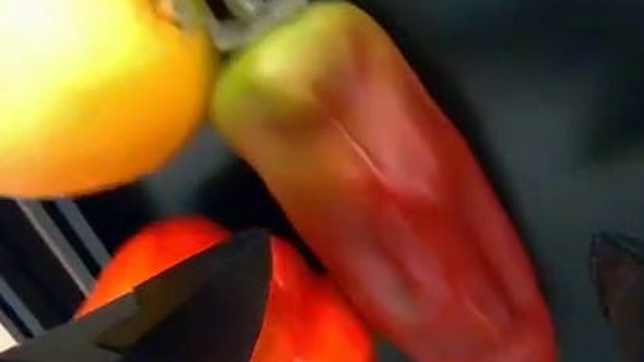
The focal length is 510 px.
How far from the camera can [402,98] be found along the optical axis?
11.2 centimetres

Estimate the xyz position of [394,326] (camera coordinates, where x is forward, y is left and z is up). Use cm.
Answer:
(13.1, -1.9, -3.7)

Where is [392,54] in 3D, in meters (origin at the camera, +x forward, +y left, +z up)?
(0.114, -0.016, 0.029)

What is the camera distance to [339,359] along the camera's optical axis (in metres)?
0.134

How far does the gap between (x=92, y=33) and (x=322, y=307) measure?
8.2cm

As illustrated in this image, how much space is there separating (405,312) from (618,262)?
0.054m

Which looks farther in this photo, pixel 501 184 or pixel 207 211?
pixel 207 211

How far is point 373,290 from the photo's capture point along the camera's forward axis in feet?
0.416

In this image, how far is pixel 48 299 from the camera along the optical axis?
215 millimetres

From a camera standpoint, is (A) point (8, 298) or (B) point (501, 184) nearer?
(B) point (501, 184)

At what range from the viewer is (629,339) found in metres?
0.086

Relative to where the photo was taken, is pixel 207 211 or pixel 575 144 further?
pixel 207 211

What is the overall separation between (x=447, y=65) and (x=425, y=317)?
0.063 meters

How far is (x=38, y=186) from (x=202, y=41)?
4.6cm

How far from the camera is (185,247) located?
0.145 metres

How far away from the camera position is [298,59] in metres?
0.107

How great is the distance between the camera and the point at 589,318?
0.150 metres

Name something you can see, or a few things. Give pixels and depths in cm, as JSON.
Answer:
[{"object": "yellow lemon", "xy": [41, 51], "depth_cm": 9.9}, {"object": "orange-red fruit", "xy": [303, 340], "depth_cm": 13.1}, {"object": "long red pepper", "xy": [380, 199], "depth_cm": 11.3}]
